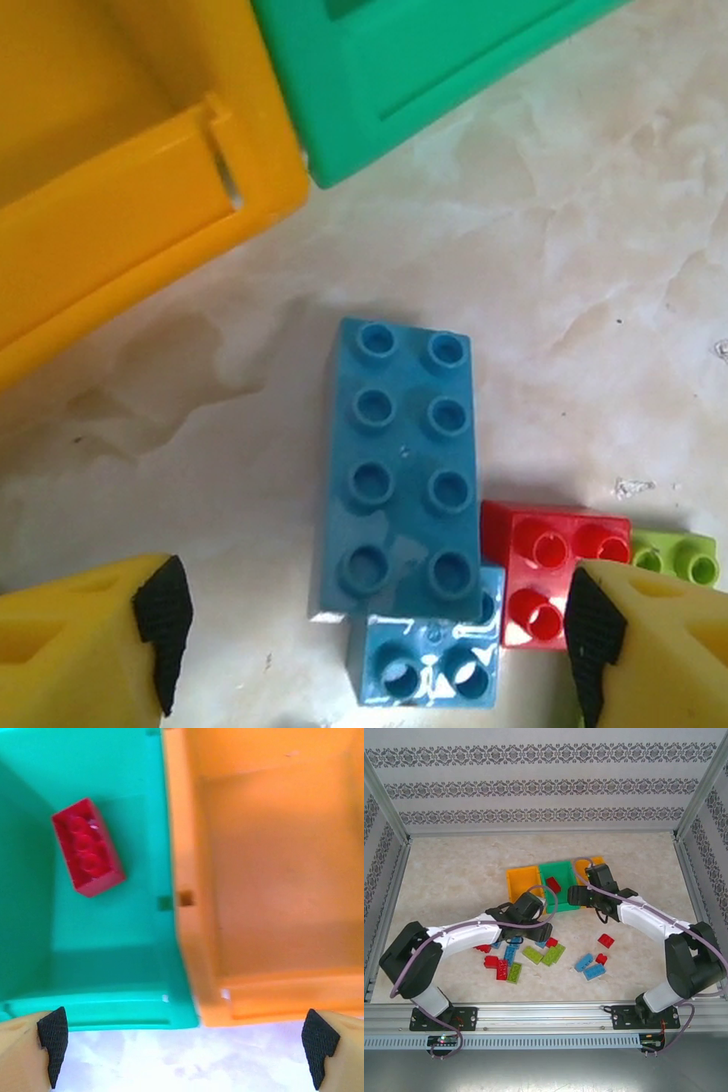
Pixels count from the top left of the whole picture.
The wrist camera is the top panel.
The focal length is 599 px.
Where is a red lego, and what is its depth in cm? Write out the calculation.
Position in the image: (554, 570)
Edges: (552, 649), (557, 508)
Size in pixels = √((557 − 552)² + (649 − 508)²) = 141 px
True size ≈ 3.2 cm
Distance = focal length × true size / size in pixels = 599 × 3.2 / 141 = 13.6 cm
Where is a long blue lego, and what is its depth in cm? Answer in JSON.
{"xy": [396, 472], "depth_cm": 12.2}
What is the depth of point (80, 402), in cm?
14.2
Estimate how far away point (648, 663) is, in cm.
6.8
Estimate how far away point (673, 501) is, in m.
0.168
